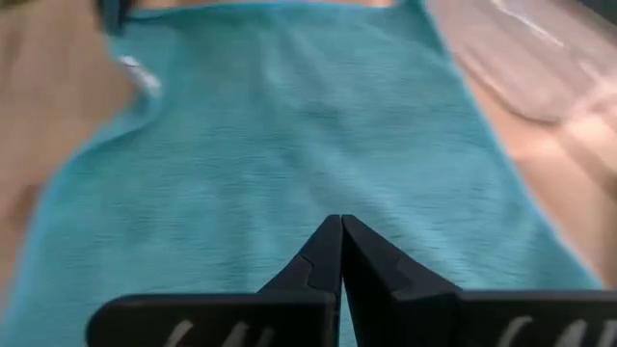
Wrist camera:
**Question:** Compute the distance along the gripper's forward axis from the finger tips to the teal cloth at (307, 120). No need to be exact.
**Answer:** 5 inches.

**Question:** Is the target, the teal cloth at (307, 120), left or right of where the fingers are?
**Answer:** Left.

